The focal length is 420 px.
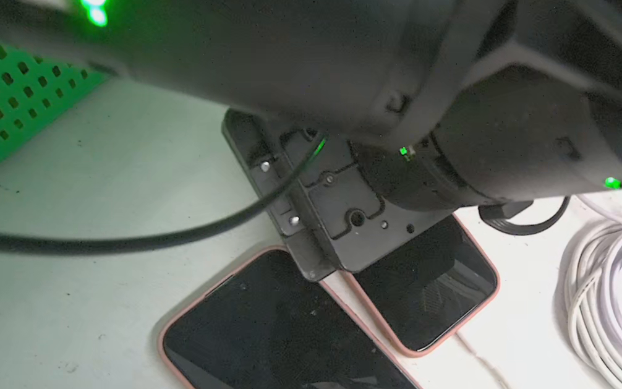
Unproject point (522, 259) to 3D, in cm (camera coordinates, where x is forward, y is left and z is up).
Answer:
(23.2, -12.9, -3.7)

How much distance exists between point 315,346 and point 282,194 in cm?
8.3

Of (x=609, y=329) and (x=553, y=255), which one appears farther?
(x=553, y=255)

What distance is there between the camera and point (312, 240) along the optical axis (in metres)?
0.172

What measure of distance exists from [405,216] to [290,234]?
46 mm

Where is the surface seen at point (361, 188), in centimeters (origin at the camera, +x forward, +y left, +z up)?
(15.8, -2.0, 0.2)

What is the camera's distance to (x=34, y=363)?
0.214m

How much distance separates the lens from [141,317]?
0.730 ft

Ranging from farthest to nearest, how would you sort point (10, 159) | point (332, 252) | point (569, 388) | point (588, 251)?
point (10, 159), point (588, 251), point (569, 388), point (332, 252)

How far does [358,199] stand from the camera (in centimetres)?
15.8

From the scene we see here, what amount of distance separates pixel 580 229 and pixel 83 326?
280 mm

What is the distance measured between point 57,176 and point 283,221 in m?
0.139

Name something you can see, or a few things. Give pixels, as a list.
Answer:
- white charging cable (484, 363)

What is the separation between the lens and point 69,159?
10.18 inches

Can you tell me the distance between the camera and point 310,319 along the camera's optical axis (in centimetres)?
21.1

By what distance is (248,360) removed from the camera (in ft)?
0.670

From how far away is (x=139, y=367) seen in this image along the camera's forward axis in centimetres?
21.2

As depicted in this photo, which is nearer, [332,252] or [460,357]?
[332,252]
